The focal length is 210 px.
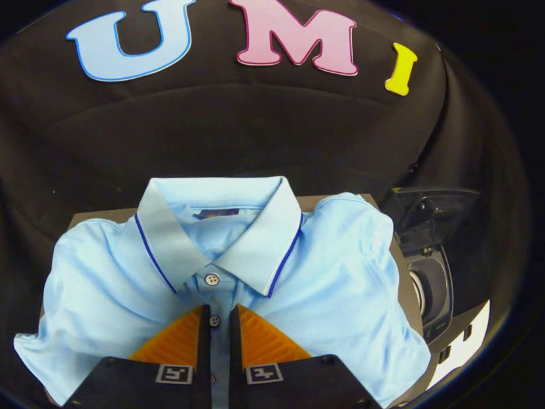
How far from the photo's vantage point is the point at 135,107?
424mm

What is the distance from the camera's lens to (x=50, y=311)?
0.081m

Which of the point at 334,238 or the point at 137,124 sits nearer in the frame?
the point at 334,238

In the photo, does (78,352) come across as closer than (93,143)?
Yes

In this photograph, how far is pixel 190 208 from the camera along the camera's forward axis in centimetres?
19.6

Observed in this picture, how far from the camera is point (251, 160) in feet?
2.272

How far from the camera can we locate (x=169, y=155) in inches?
22.85

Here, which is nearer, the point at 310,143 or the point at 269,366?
the point at 269,366

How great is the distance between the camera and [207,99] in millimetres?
487

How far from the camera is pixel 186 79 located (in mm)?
423

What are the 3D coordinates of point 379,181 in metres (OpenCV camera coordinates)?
(0.538, -0.137, 0.967)

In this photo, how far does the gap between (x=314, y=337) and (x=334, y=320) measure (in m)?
0.020

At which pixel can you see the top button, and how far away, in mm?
(211, 279), 139 mm

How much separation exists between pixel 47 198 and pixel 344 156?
1.181m

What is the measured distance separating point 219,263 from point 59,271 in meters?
0.154

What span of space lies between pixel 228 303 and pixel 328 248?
3.65 inches

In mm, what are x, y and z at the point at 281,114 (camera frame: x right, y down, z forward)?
(40, -305, 589)

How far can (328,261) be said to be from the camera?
161mm
